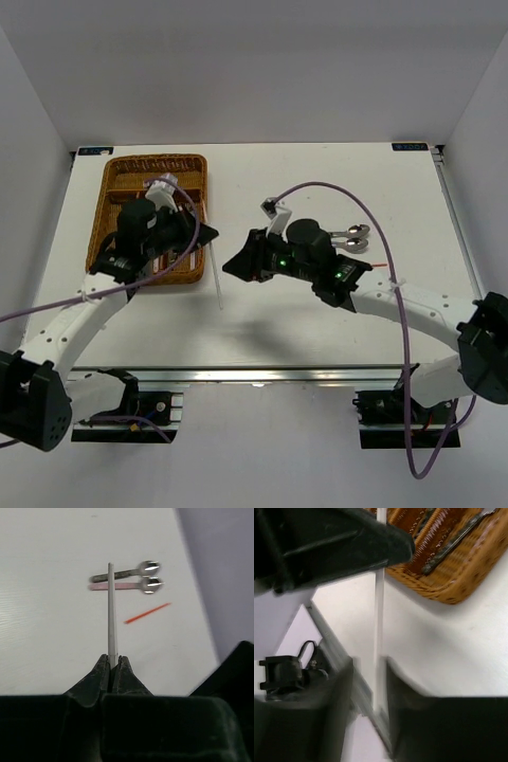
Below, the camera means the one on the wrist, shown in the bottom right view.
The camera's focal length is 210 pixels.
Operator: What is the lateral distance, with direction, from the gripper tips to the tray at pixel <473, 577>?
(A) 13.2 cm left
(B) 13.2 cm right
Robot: B
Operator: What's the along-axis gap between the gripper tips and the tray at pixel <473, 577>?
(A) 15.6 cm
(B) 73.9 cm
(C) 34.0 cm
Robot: A
